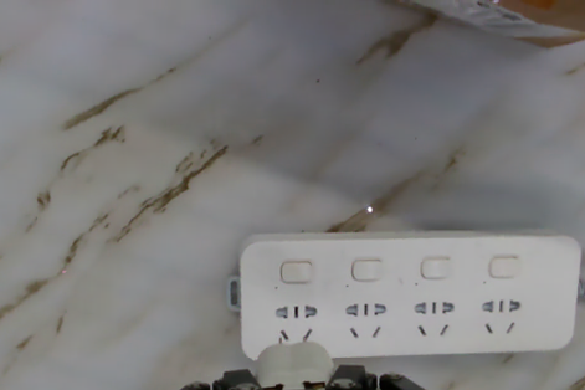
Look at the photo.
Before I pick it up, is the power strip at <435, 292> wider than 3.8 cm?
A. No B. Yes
B.
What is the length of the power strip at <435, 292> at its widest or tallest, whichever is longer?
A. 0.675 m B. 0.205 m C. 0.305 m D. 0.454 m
B.
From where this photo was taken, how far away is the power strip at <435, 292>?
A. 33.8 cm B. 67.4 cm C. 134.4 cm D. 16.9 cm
A.
